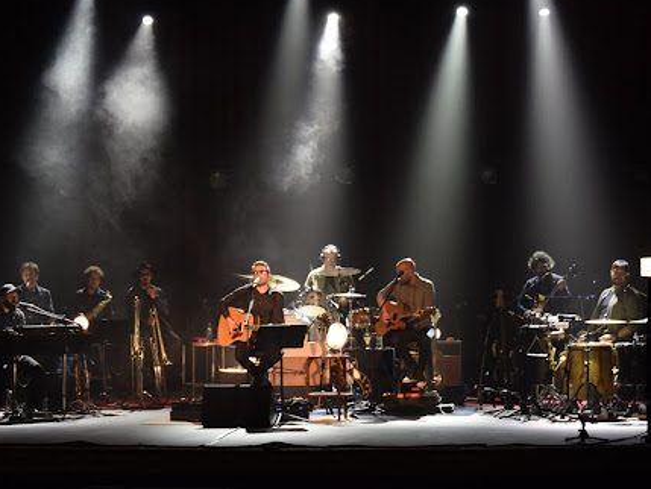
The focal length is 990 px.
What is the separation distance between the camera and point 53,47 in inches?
554

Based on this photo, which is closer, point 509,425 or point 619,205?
point 509,425

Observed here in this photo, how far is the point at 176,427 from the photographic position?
951cm

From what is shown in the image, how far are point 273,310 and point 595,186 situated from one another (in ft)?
19.8

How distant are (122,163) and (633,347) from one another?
7.74 metres

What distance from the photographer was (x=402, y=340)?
37.9 feet

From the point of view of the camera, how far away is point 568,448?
25.0 ft

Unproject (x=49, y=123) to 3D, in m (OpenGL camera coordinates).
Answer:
(-4.05, 1.77, -14.26)

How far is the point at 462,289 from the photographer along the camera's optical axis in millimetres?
14949

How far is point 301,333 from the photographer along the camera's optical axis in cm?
982

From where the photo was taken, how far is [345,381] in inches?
436

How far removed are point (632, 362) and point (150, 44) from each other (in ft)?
26.3

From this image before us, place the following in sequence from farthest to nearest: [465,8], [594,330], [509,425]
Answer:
1. [465,8]
2. [594,330]
3. [509,425]

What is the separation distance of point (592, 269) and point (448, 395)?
3.33 metres

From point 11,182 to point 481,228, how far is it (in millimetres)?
7004

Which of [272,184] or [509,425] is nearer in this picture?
[509,425]

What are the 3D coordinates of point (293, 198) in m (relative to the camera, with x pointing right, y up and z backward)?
(-0.48, 0.70, -14.92)

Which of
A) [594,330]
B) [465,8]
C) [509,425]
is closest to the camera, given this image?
[509,425]

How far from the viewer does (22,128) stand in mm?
14161

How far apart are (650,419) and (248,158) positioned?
320 inches

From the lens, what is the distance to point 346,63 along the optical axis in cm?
1464

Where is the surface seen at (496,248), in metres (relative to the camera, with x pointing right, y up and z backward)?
(2.54, -0.05, -14.86)

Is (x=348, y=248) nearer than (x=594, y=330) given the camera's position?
No
